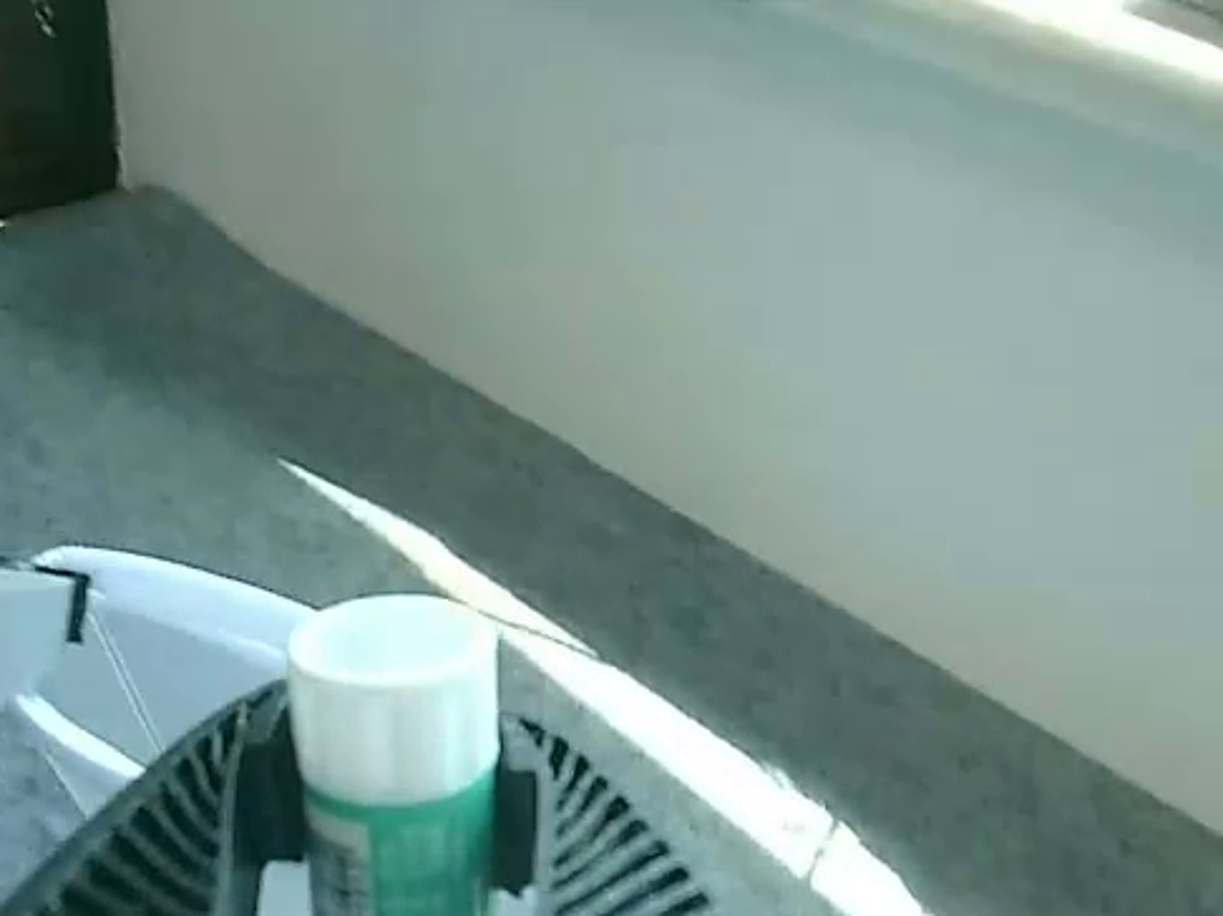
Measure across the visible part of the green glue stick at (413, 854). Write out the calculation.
Actual size ≈ 1.8 cm
Edges: (311, 857), (493, 853)
Size in the image = √((493 − 311)² + (857 − 853)²) = 182 px
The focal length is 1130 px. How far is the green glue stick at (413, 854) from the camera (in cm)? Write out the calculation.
Depth = focal length × actual size ÷ size in the image = 1130 × 1.8 ÷ 182 = 11.2 cm
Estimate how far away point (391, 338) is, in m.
0.666
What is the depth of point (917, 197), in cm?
42.9
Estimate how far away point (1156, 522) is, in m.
0.430
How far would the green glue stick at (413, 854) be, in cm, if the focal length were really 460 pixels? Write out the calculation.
Depth = focal length × actual size ÷ size in the image = 460 × 1.8 ÷ 182 = 4.5 cm
